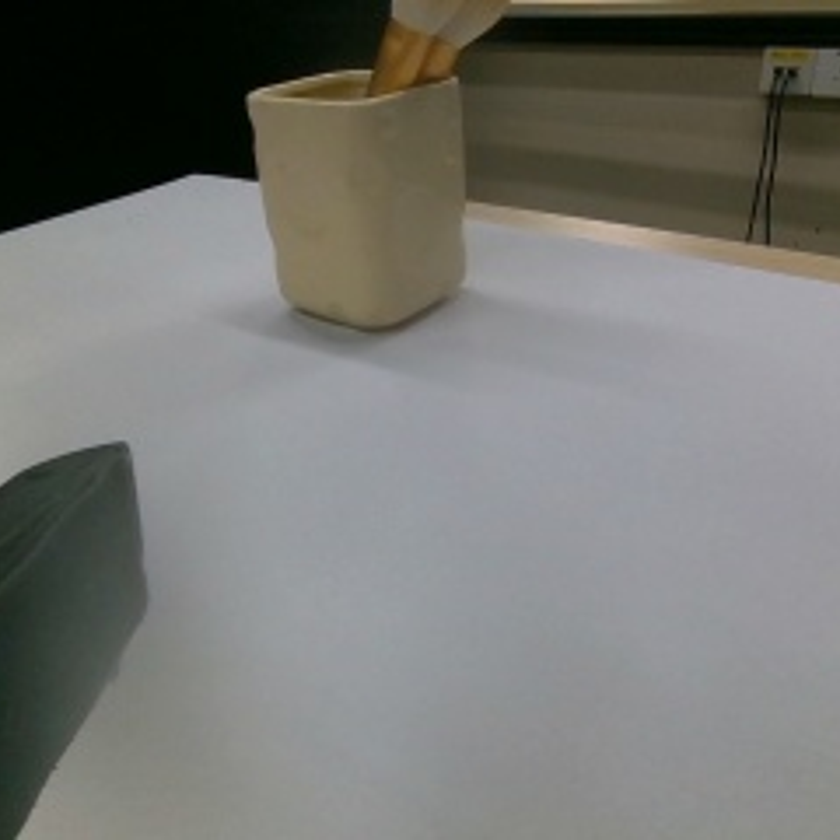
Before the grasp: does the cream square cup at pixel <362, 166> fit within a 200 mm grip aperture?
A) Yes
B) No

A) Yes

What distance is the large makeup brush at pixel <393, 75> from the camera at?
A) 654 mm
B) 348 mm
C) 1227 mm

B) 348 mm

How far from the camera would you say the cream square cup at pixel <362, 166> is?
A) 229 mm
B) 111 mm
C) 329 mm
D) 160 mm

C) 329 mm

